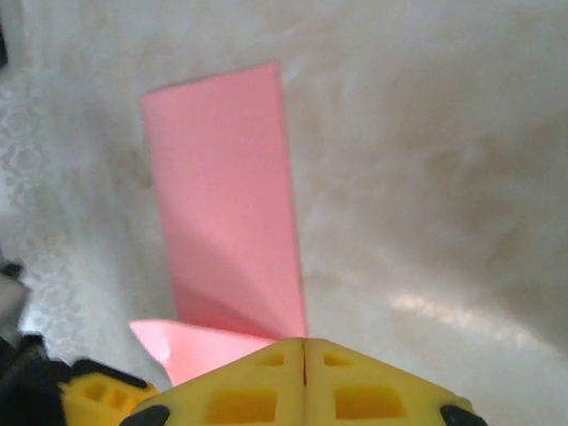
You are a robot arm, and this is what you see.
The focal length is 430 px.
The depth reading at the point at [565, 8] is 3.0 inches.
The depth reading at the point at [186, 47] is 6.6 inches.
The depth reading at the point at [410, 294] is 4.6 inches.
